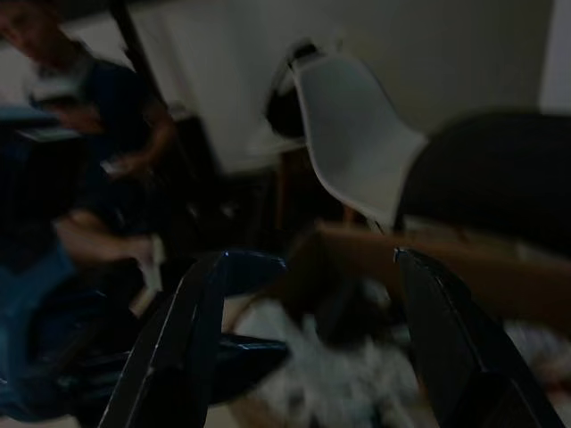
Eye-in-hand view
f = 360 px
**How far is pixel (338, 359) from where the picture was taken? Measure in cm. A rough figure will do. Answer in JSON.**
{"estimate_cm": 40}

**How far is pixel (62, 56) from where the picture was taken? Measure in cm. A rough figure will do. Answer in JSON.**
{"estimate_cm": 105}

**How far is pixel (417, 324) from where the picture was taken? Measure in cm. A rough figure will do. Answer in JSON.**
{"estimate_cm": 9}

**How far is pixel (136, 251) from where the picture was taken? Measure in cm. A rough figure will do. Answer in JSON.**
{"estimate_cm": 89}

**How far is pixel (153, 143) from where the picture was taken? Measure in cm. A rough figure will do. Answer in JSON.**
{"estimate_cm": 119}

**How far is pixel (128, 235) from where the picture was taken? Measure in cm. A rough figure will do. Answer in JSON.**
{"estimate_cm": 114}

